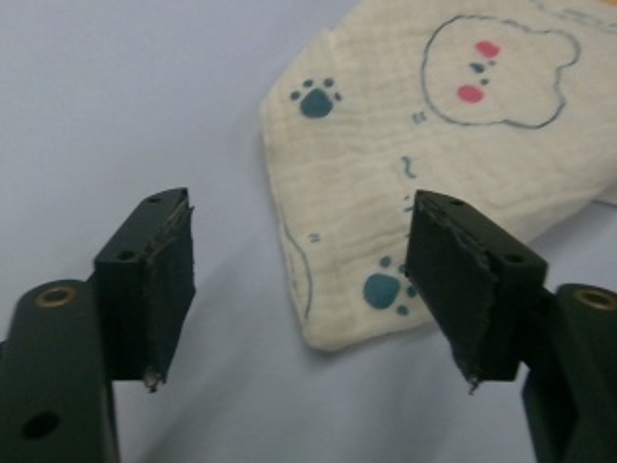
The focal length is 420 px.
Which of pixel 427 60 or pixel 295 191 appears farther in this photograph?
pixel 427 60

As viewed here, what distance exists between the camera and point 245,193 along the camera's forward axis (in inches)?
5.58

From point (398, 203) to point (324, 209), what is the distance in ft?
0.080

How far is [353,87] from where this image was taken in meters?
0.164

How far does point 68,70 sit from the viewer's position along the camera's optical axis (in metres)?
0.163

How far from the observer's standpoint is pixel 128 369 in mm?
73

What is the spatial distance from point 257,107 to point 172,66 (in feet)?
0.138

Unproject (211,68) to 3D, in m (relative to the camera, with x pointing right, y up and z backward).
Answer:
(-0.040, 0.067, -0.169)

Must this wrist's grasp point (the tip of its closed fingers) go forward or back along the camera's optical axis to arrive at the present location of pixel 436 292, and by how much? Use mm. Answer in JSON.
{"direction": "back", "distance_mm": 20}

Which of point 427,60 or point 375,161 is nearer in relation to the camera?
point 375,161

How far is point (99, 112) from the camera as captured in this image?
154 millimetres

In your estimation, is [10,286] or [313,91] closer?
[10,286]

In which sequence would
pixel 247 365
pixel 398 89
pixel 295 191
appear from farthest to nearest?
pixel 398 89 > pixel 295 191 > pixel 247 365

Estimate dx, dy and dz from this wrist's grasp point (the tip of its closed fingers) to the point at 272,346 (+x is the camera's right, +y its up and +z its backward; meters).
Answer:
(-0.011, -0.030, -0.006)

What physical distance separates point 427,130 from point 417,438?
0.104 metres

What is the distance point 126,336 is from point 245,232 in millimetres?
67

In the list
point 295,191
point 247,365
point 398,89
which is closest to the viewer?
point 247,365

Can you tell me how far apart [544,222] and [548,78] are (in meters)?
0.071

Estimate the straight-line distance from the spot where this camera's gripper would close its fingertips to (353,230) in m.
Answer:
0.029

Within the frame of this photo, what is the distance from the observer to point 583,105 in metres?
0.171

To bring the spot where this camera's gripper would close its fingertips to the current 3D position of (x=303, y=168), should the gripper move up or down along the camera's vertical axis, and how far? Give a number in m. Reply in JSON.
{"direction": "up", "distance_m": 0.024}

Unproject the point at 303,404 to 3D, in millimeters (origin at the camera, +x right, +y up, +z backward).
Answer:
(-2, -46, -112)

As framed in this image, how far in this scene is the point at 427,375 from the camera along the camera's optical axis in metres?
0.118

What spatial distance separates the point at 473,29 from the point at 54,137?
178mm

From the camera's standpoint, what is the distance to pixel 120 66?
0.166 metres

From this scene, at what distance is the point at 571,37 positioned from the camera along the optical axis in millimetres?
191

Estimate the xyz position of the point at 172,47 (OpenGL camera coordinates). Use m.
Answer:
(-0.058, 0.079, -0.174)
